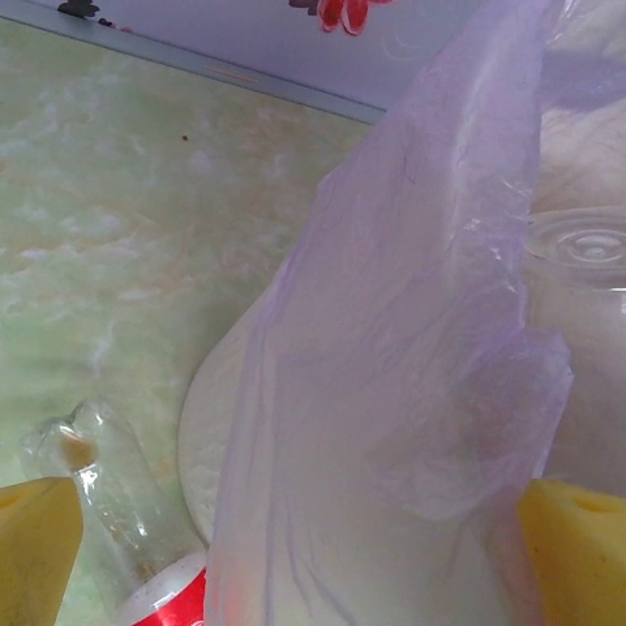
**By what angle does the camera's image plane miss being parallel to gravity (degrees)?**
59

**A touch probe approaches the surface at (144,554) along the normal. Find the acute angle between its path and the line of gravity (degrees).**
2

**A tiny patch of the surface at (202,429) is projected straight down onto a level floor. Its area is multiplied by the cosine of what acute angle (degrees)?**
42

